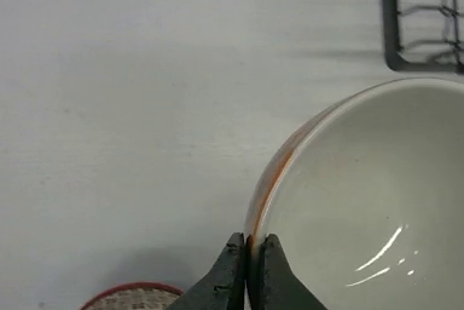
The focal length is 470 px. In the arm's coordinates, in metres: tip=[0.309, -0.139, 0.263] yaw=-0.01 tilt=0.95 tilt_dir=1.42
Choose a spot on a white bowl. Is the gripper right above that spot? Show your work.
White bowl: pixel (404, 200)
Spot straight below the gripper: (204, 249)
Error right in the picture ≈ 0.071 m
Error up in the picture ≈ 0.027 m
Picture right, in the arm's axes = (cos(yaw), sin(yaw)) = (cos(-0.01), sin(-0.01)) = (1.000, -0.010)
Picture up, in the arm's axes = (-sin(yaw), cos(yaw)) = (0.010, 1.000)
Move = error right × picture right + error up × picture up = 0.071 × (1.000, -0.010) + 0.027 × (0.010, 1.000) = (0.071, 0.026) m
Goal = tip + move = (0.309, -0.139) + (0.071, 0.026) = (0.380, -0.113) m
Length of the move = √(0.071² + 0.026²) = 0.076 m
Lined up (within 0.02 m)? 0.076 ≥ 0.02, so no
